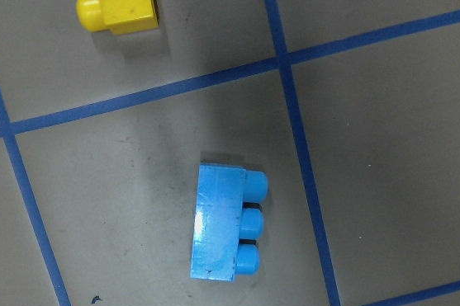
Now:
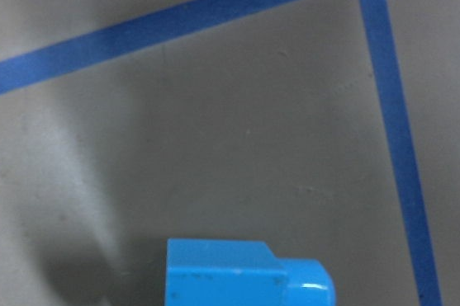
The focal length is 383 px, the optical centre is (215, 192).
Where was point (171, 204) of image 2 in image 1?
[194, 157]
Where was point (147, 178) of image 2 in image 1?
[185, 145]
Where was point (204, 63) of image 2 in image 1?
[213, 98]
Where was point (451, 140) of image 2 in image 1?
[324, 138]
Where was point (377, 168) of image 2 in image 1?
[289, 149]
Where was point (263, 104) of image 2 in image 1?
[237, 117]
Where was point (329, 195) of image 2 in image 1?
[266, 160]
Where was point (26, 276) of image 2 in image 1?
[129, 185]
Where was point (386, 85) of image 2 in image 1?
[293, 112]
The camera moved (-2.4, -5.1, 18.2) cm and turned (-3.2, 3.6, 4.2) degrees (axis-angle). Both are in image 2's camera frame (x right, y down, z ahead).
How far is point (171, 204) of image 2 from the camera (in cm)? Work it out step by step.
Match in image 1: (194, 157)
Lens distortion: small
Without the rotation = (194, 157) rotated by (3.2, -3.6, -4.2) degrees = (166, 138)
Parallax in y = 138 - 204 = -66 px
Pixels from centre = 138 - 192 = -54 px
Depth = (focal length · move down - pixels from centre · move ahead) / parallax = (383 · (-5.1) - (-54) · 18.2) / (-66) = (-1953.3 - (-982.8)) / (-66) = -970.5 / (-66) = 14.7 cm
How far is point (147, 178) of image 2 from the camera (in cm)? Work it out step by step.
Match in image 1: (185, 145)
Lens distortion: small
Without the rotation = (185, 145) rotated by (3.2, -3.6, -4.2) degrees = (156, 126)
Parallax in y = 126 - 178 = -52 px
Pixels from centre = 126 - 192 = -66 px
Depth = (focal length · move down - pixels from centre · move ahead) / parallax = (383 · (-5.1) - (-66) · 18.2) / (-52) = (-1953.3 - (-1201.2)) / (-52) = -752.1 / (-52) = 14.5 cm
